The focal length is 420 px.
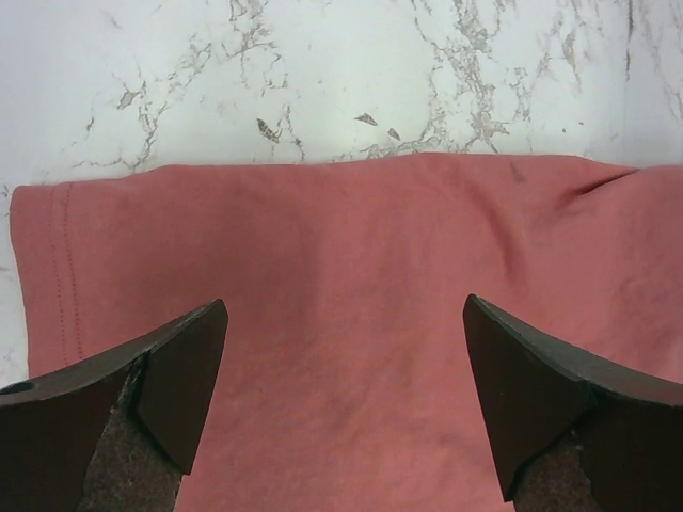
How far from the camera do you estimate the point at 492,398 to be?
0.398ft

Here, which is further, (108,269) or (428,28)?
(428,28)

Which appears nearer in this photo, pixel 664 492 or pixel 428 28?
pixel 664 492

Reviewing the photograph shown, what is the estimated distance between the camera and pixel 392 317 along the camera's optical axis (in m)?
0.252

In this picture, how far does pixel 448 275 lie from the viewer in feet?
0.887

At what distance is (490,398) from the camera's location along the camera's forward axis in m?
0.123

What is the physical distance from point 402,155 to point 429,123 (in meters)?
0.032

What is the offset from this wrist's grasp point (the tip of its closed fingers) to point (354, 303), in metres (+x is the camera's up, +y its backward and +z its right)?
(-0.008, -0.094, 0.006)

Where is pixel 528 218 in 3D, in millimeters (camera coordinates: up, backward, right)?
(27, -284, 124)

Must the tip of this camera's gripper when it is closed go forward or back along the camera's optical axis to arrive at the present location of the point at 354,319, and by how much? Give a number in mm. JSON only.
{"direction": "forward", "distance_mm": 93}

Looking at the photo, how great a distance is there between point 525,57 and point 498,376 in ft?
0.956

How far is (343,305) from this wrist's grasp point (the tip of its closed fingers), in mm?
91

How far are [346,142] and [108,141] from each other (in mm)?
126

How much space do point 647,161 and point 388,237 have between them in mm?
275

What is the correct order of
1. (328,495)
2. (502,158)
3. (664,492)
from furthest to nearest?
1. (502,158)
2. (328,495)
3. (664,492)

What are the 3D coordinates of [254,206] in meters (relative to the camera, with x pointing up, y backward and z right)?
(0.027, -0.219, -0.049)

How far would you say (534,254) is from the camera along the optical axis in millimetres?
287

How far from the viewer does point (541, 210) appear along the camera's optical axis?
0.287 meters

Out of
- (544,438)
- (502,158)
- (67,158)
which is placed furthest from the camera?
(502,158)

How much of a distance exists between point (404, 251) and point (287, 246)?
0.244 ft

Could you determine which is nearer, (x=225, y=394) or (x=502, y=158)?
(x=225, y=394)

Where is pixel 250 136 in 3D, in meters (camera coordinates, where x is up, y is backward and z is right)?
(0.067, -0.228, -0.053)

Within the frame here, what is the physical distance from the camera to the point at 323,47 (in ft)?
0.824

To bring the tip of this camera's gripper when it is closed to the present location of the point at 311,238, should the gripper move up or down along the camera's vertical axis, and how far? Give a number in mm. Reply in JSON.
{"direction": "up", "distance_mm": 30}

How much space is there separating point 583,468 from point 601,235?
0.276 metres

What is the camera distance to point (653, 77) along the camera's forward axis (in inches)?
15.02

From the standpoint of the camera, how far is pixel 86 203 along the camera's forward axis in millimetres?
188
